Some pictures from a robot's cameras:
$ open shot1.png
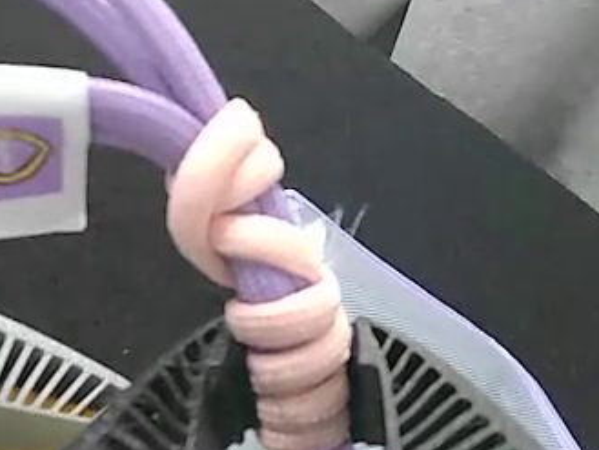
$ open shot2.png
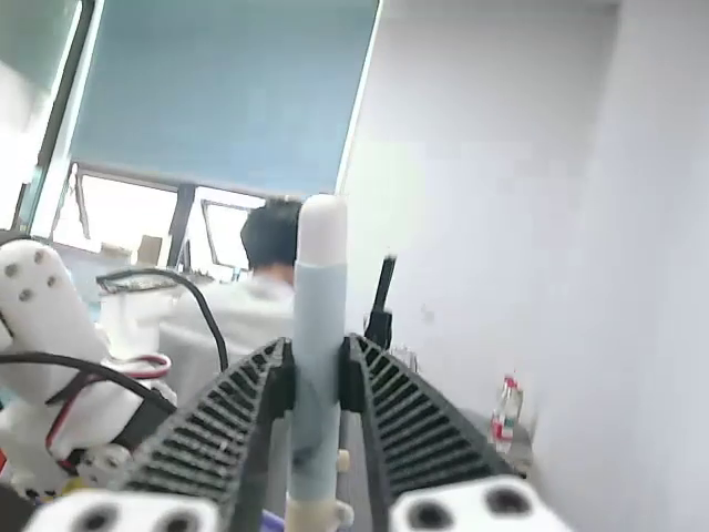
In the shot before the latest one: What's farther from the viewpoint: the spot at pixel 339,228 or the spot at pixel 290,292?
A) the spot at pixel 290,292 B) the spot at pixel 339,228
B)
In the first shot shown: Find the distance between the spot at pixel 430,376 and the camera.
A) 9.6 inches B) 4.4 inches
B)
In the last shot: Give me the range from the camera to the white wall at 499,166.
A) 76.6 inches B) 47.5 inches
A)
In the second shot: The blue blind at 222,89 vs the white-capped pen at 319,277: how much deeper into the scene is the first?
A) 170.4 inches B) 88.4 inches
B)
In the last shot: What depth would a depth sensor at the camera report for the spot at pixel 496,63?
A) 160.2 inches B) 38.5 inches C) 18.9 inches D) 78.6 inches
D)
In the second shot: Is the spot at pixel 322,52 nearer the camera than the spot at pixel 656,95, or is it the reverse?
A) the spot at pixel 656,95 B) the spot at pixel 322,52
A)
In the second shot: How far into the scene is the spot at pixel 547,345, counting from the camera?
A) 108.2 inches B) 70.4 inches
B)
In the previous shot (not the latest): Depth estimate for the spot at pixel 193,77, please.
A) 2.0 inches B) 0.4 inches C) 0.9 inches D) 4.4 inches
D)
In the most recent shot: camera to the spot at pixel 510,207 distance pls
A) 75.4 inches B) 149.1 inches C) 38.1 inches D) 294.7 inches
A)
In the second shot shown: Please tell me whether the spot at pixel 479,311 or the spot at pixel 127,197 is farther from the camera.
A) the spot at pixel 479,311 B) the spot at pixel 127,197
B)
